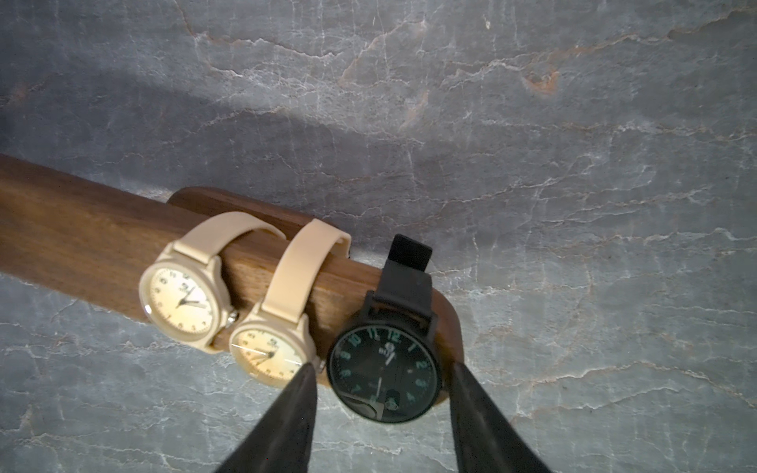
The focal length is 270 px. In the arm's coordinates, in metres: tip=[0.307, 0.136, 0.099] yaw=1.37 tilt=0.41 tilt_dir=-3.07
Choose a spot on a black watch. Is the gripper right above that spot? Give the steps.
Black watch: pixel (386, 368)
Going straight down, the gripper lands at: (381, 381)
Error right in the image ~ 0.002 m
Error up in the image ~ 0.006 m
Image right, in the arm's axes = (cos(yaw), sin(yaw)) = (cos(1.37), sin(1.37)) = (0.199, 0.980)
Image up, in the arm's axes = (-sin(yaw), cos(yaw)) = (-0.980, 0.199)
Move = error right * image right + error up * image up = 0.002 * (0.199, 0.980) + 0.006 * (-0.980, 0.199) = (-0.005, 0.003) m
New position = tip + move = (0.307, 0.136) + (-0.005, 0.003) = (0.302, 0.139) m
Length of the move = sqrt((-0.005)**2 + 0.003**2) = 0.006 m
Lined up (within 0.02 m)? 0.006 < 0.02, so yes
